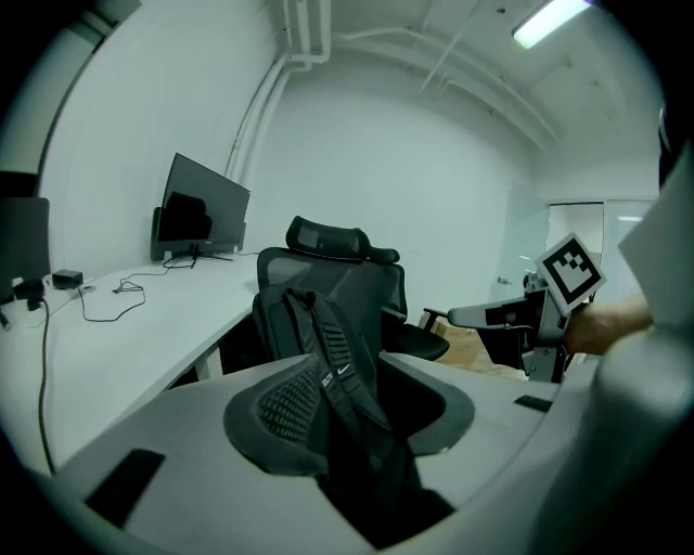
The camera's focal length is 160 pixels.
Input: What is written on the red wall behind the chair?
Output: Nothing; the wall is white and blank
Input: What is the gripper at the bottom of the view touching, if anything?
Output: A black strap or bag
Input: The spot at pixel [455, 172] to the bag @ [284, 326], how far in meters? No need to be exact. Leave out the unit.
Output: 2.4
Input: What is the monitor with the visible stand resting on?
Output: The white desk
Input: 0.7 m: is the bag @ [284, 326] farther than that from the camera?
Output: No
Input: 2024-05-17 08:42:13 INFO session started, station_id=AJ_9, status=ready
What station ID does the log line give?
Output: AJ_9
Input: Depth reading at the spot at pixel [427, 160] in meters? No need to be exact. Leave out the unit.
Output: 1.5
